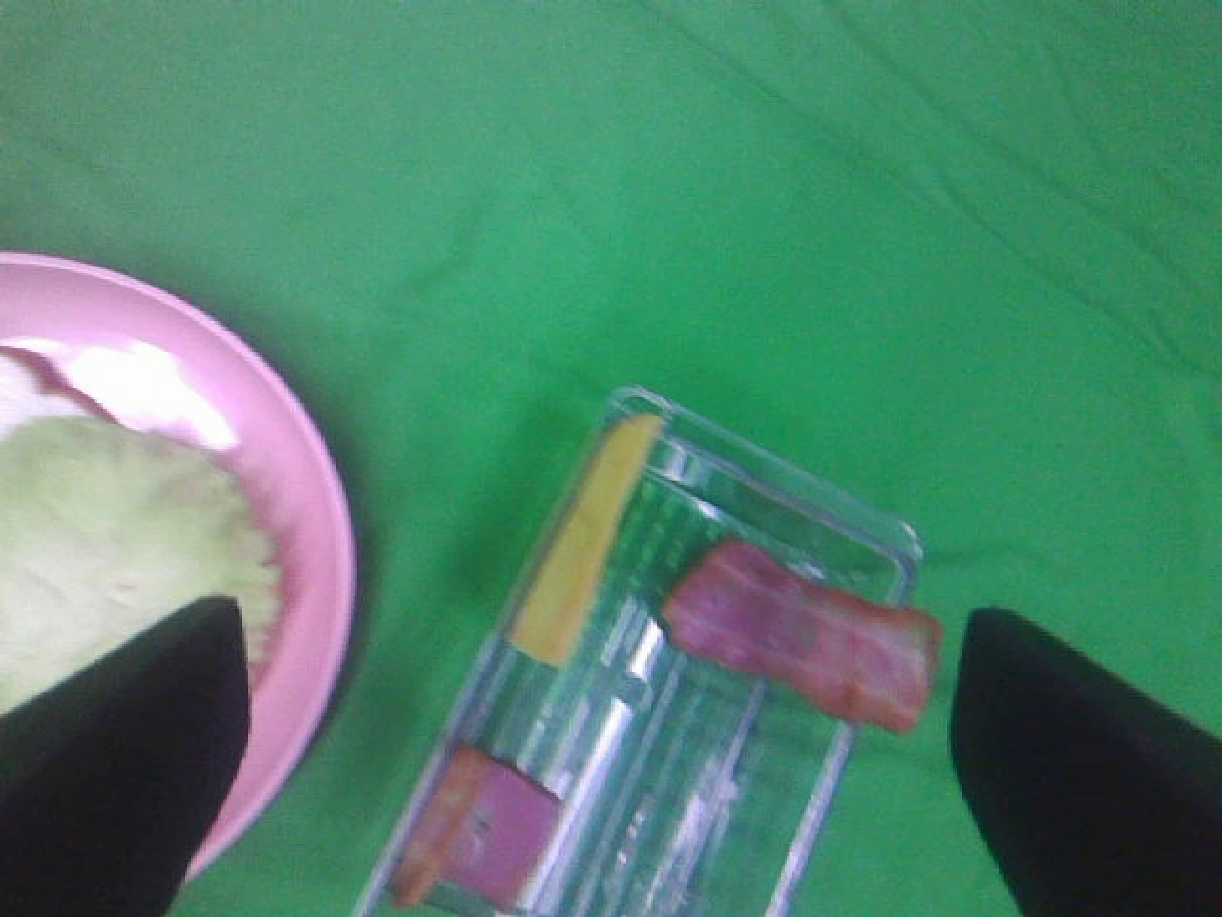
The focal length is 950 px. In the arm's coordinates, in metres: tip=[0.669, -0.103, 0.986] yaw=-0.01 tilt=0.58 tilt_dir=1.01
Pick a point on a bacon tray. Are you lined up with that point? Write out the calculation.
Bacon tray: at (764, 497)
Going straight down, the gripper lands at: (381, 586)
Error right in the picture ≈ 0.140 m
Error up in the picture ≈ 0.032 m
Picture right, in the arm's axes = (cos(yaw), sin(yaw)) = (cos(-0.01), sin(-0.01)) = (1.000, -0.010)
Picture up, in the arm's axes = (-sin(yaw), cos(yaw)) = (0.010, 1.000)
Move = error right * picture right + error up * picture up = 0.140 * (1.000, -0.010) + 0.032 * (0.010, 1.000) = (0.140, 0.031) m
Goal = tip + move = (0.669, -0.103) + (0.140, 0.031) = (0.809, -0.072) m
Distance to move = sqrt(0.140^2 + 0.031^2) = 0.143 m
Lined up (within 0.02 m)? 0.143 >= 0.02, so no
